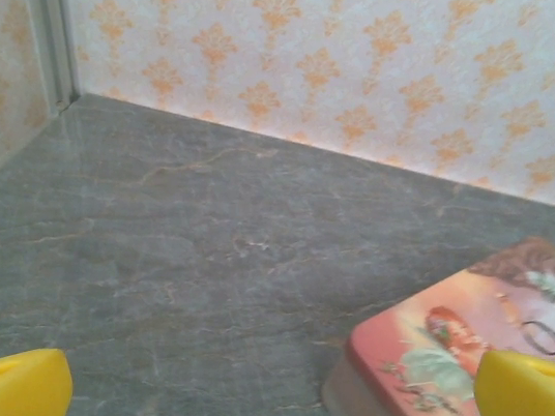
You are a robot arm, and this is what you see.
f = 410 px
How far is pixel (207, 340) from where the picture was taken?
32.9 centimeters from the camera.
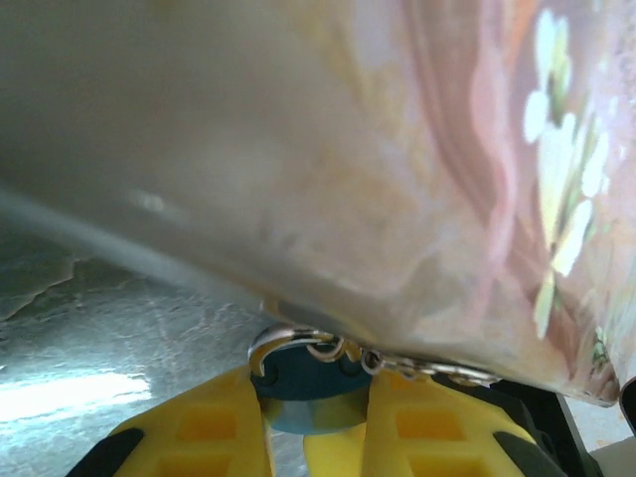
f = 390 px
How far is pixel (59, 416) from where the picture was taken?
10.1 centimeters from the camera.
